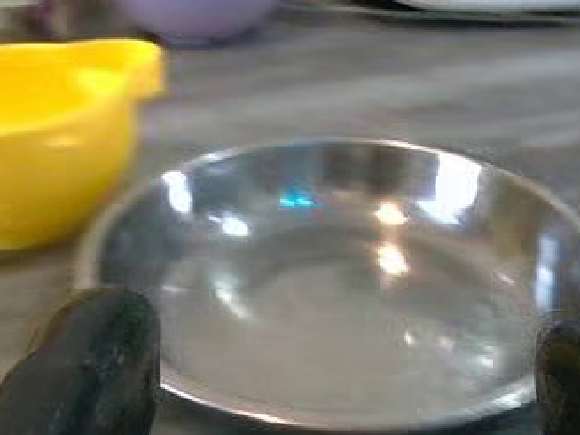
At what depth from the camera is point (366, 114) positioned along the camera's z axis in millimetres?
406

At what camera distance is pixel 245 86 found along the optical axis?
44.2 cm

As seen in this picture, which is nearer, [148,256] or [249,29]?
[148,256]

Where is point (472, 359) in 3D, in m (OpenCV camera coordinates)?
(0.057, 0.044, 0.221)

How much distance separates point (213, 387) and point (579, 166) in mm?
225

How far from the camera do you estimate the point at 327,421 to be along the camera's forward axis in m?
0.165

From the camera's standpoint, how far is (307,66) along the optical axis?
470 mm

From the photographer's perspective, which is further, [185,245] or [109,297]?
[185,245]

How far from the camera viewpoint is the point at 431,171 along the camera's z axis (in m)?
0.277

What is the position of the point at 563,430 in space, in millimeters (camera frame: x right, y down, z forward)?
(36, 28, 91)

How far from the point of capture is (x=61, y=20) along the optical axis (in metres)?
0.493

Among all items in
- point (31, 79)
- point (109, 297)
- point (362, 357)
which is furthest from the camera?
point (31, 79)

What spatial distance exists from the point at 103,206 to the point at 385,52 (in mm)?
274

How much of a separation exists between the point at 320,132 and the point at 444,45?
171 millimetres

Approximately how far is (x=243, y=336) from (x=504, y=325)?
85mm

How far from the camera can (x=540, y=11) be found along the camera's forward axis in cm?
54.4

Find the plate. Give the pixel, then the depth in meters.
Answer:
(346, 279), 0.257 meters

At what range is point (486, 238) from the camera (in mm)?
260
